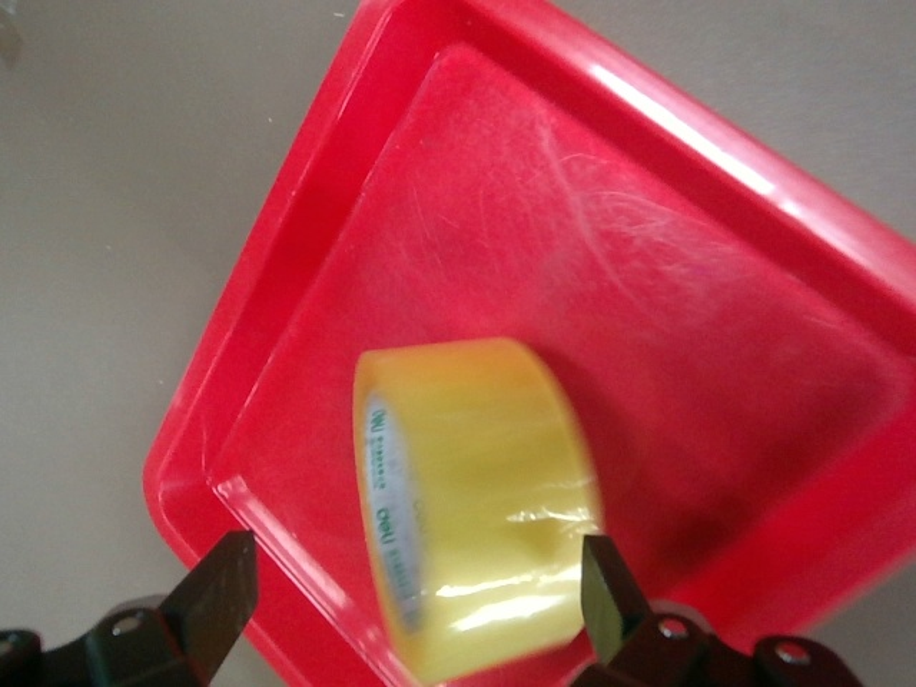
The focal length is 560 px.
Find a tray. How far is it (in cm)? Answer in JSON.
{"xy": [644, 286], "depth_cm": 21.3}
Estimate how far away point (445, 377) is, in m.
0.181
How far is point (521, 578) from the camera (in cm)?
16.1
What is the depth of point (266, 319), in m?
0.280
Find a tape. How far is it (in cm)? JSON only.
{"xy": [473, 558], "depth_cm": 15.7}
